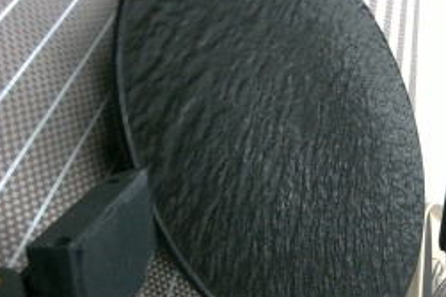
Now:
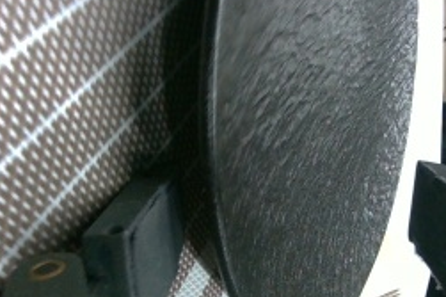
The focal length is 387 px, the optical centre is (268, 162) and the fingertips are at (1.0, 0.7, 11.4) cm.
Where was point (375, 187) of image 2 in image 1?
[396, 174]
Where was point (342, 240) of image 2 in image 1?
[373, 236]
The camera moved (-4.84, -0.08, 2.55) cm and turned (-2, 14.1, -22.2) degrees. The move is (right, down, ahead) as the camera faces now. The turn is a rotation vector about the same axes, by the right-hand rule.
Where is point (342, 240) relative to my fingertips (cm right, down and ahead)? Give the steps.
Match in image 1: (373, 236)
Lens distortion: small
With the camera's turn undone = (373, 236) rotated by (2, -14.1, 22.2) degrees = (246, 236)
Disparity in x = 246 - 342 = -96 px
Pixels from centre = 246 - 268 = -22 px
Depth = (focal length * move right - pixels from centre * move ahead) / disparity = (387 * (-4.84) - (-22) * 2.55) / (-96) = (-1873.08 - (-56.1)) / (-96) = -1816.98 / (-96) = 18.9 cm
Right of the camera = (x - centre x) * depth / focal length = (342 - 268) * 18.9 / 387 = 3.6 cm
Down from the camera = (y - centre y) * depth / focal length = (240 - 162) * 18.9 / 387 = 3.8 cm
From the fingertips = (right, down, depth) - fingertips = (3.6, 3.8, 18.9) - (1.0, 0.7, 11.4) = (2.6, 3.1, 7.5) cm
Between the fingers? no
